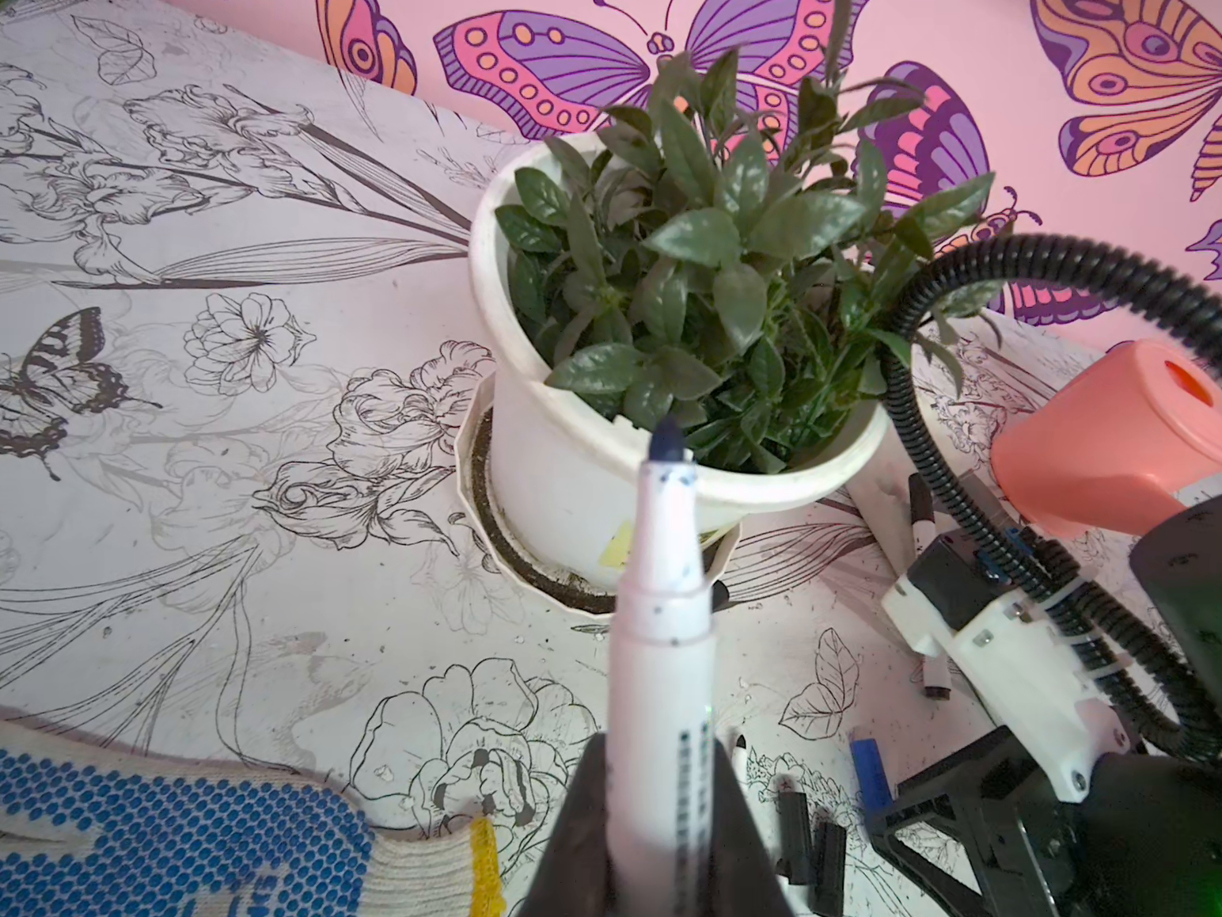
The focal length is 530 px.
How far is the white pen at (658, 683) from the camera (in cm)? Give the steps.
Real size ≈ 1.2 cm
Opposite edges: (609, 683), (712, 684)
Size in the image = √((712 − 609)² + (684 − 683)²) = 103 px
Depth = focal length × real size ÷ size in the image = 530 × 1.2 ÷ 103 = 6.2 cm
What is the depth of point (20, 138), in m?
0.29
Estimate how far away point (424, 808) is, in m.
0.21
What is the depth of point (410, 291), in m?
0.33
